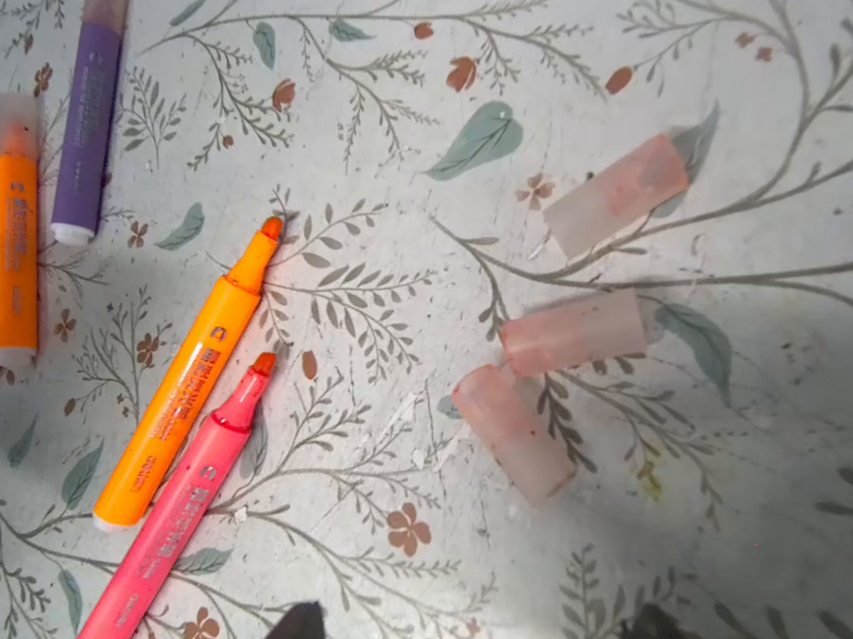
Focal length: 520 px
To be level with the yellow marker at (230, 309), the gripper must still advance 105 millimeters.
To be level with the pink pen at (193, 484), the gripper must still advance 73 millimeters.
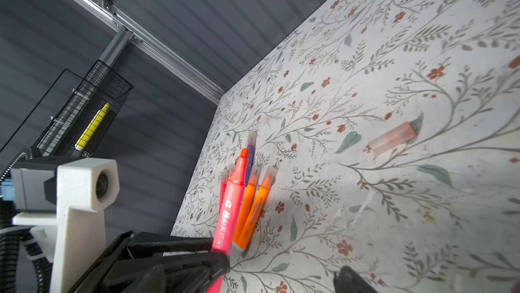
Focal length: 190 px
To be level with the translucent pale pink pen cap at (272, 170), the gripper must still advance 226 millimeters.
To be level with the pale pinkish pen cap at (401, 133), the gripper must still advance 109 millimeters.
